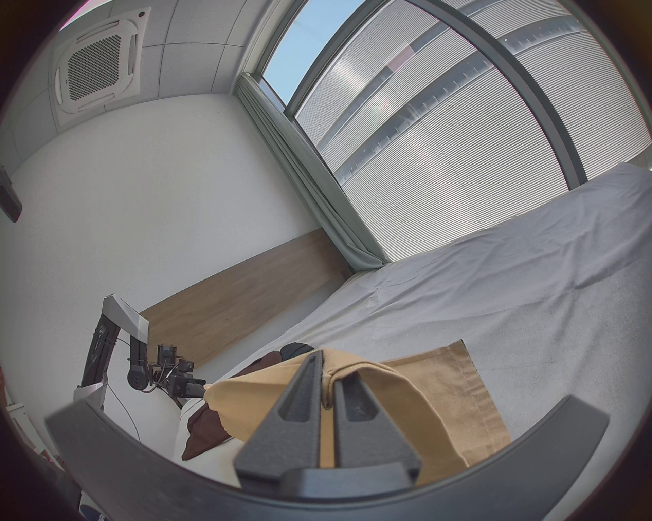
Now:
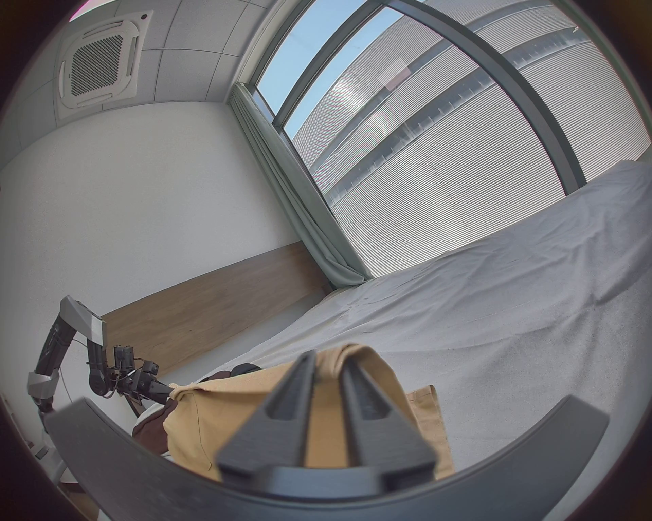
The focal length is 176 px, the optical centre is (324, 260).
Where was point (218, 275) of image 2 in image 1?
[248, 265]
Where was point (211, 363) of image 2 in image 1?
[252, 347]
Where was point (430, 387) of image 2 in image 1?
[461, 340]
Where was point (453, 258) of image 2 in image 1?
[466, 244]
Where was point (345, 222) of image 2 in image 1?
[362, 209]
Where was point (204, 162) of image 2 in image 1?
[219, 156]
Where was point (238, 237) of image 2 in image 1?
[262, 228]
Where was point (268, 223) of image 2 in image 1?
[288, 212]
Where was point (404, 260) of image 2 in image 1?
[420, 244]
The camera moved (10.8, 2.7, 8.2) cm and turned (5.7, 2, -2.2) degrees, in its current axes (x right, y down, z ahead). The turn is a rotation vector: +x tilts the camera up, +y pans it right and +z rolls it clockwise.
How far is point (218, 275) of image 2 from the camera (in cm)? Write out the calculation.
Match in image 1: (248, 265)
Lens distortion: too large to triangulate
Estimated depth ≈ 92.9 cm
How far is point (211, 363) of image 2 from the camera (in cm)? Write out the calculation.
Match in image 1: (252, 347)
Lens distortion: too large to triangulate
Estimated depth ≈ 73.7 cm
